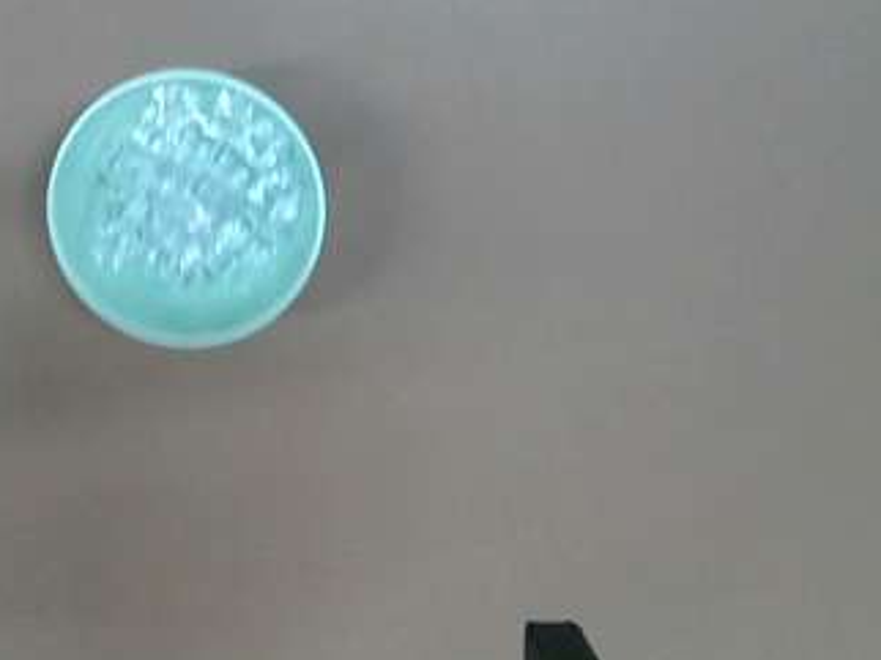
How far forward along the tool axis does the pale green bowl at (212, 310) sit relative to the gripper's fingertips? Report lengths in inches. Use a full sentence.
The gripper's remaining advance to be level with the pale green bowl at (212, 310) is 14.8 inches.
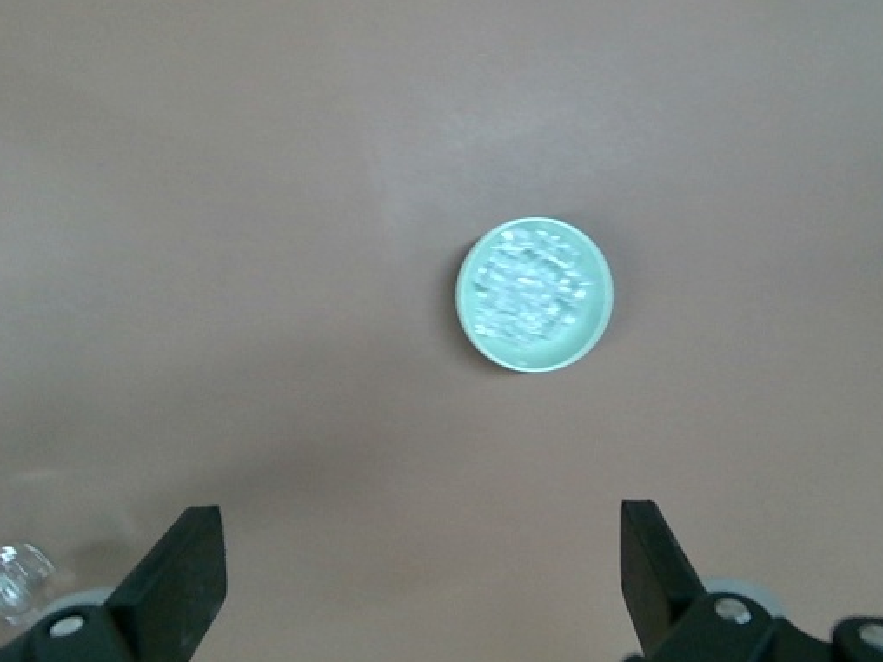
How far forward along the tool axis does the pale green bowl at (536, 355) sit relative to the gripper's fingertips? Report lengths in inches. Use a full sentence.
The gripper's remaining advance to be level with the pale green bowl at (536, 355) is 16.9 inches.
